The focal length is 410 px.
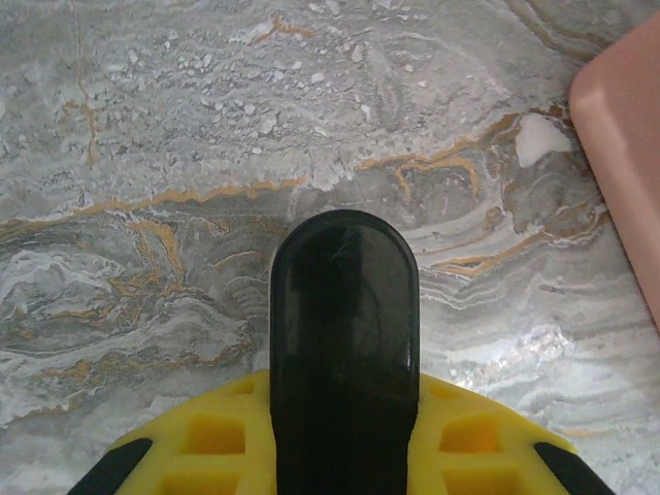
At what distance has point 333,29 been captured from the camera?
5.22 inches

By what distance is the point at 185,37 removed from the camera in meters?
0.126

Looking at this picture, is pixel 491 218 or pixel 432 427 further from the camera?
pixel 491 218

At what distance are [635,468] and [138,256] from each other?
7.99 inches

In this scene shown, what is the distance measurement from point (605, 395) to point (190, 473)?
163 mm

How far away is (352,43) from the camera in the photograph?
0.439 ft

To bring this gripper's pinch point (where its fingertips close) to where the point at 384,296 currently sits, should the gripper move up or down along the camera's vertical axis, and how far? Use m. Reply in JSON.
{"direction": "up", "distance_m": 0.026}

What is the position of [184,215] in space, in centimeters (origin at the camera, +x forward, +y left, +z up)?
(12.9, 4.8, 1.1)

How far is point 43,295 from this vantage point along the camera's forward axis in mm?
124

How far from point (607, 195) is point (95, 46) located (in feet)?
0.585

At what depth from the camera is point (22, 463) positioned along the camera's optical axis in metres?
0.125

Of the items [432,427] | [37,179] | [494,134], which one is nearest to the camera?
[432,427]

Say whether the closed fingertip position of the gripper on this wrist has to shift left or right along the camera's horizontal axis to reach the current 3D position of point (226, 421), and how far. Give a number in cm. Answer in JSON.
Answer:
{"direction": "left", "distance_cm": 2.0}

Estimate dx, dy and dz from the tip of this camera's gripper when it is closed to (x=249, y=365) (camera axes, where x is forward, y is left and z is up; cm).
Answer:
(4.1, 3.0, -0.4)

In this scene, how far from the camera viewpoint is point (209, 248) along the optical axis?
13.0 cm

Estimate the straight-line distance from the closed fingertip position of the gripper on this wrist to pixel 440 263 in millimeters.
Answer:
68

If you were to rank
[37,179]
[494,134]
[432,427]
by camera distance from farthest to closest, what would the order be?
[494,134], [37,179], [432,427]

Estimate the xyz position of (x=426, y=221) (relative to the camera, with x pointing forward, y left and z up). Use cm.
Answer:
(14.1, -3.2, 0.9)

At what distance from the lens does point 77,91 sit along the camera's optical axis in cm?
12.2

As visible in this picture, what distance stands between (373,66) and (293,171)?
0.045 meters

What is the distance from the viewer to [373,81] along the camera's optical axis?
136mm

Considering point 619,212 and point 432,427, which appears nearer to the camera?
point 432,427

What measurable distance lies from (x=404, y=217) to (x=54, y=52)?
0.121 metres

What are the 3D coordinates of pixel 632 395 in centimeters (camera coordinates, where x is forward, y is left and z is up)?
(15.7, -11.7, -5.8)

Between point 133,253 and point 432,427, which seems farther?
point 133,253

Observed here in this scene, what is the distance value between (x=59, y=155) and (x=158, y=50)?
44 mm

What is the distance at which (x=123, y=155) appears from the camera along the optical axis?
0.125 metres
